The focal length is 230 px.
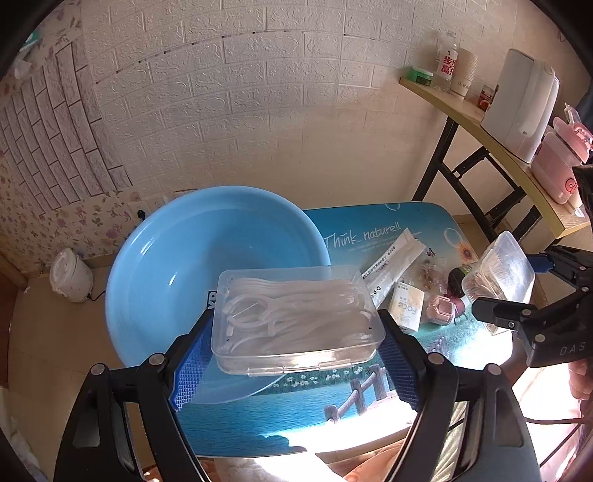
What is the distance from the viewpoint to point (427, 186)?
706mm

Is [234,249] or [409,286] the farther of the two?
[234,249]

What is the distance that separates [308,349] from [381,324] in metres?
0.036

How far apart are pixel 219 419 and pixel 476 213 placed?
0.730m

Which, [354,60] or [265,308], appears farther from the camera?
[354,60]

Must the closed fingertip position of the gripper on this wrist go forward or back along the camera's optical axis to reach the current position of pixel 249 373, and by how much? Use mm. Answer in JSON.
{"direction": "back", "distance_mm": 41}

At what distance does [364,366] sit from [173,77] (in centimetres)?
71.6

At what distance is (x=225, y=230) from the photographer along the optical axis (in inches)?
12.17

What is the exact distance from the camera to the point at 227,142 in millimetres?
597

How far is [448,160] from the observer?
0.743 metres

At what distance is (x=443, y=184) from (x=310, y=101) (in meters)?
0.737

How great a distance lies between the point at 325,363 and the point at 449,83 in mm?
795

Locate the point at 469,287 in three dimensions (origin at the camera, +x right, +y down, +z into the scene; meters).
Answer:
(0.134, 0.028, 0.137)

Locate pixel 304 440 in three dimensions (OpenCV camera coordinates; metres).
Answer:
(0.009, 0.211, 0.190)

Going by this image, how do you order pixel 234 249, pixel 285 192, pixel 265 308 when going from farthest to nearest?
pixel 285 192
pixel 234 249
pixel 265 308

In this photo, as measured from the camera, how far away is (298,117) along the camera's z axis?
0.569 meters

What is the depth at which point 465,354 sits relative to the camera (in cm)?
24.0

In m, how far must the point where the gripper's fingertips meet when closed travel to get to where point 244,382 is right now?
0.085

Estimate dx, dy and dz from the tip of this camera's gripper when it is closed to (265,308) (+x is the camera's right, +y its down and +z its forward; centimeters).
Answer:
(-1.4, -0.9, -2.9)

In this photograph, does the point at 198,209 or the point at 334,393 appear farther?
the point at 198,209

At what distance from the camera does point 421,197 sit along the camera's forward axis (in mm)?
759

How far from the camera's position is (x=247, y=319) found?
0.097 m

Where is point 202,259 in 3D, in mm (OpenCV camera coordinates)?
(-137, 12, 313)

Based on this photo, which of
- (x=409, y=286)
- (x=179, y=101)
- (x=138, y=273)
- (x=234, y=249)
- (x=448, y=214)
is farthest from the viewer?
(x=179, y=101)

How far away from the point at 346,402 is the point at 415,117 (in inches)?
31.43

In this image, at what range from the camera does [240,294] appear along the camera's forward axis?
0.346ft

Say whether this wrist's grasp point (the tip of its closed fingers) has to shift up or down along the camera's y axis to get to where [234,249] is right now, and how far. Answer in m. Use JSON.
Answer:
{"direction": "up", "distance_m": 0.037}
